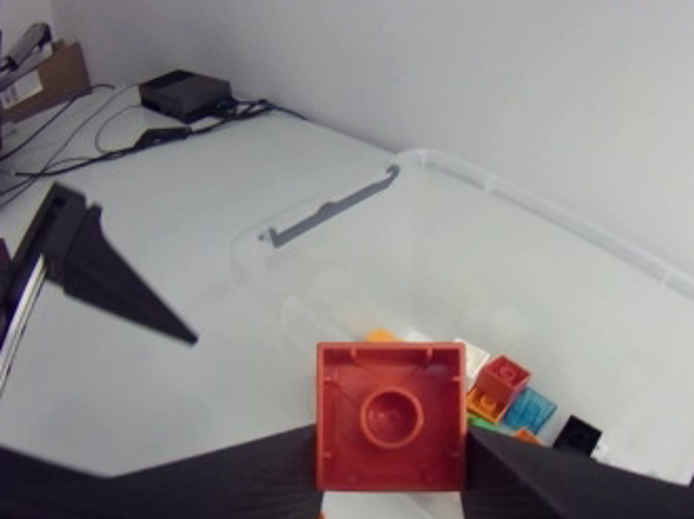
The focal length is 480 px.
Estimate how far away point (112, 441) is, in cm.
36.3
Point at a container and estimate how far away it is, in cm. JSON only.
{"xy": [589, 239], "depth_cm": 29.7}
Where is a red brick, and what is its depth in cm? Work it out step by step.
Position in the image: (389, 418)
Endpoints: (317, 415), (465, 415)
Apparent size = 465 - 317 = 148 px
Physical size ≈ 3.1 cm
Depth = focal length * physical size / apparent size = 480 * 3.1 / 148 = 10.1 cm
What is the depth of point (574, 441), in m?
0.348
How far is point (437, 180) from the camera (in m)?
0.361
